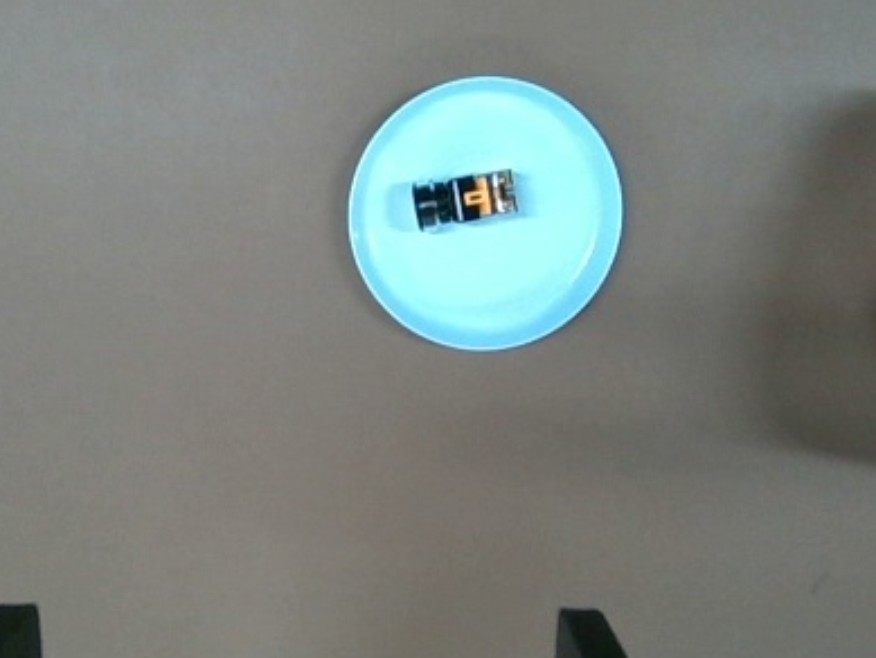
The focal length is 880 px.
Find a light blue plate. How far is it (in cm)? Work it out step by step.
Pixel: (489, 285)
Edges: (486, 77), (486, 350)
Size in the image = 350 - 77 = 273 px
Physical size ≈ 18.7 cm
Distance from the camera = focal length · physical size / size in the image = 880 · 18.7 / 273 = 60.3 cm
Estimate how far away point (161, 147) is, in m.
0.619
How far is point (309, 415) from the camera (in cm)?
64.7
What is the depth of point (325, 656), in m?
0.679
